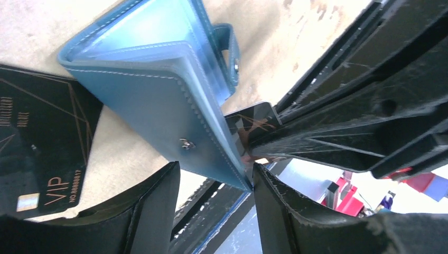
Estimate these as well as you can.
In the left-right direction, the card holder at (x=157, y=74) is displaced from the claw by 1.5 centimetres left.
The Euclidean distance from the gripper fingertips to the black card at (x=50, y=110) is 9.5 centimetres.
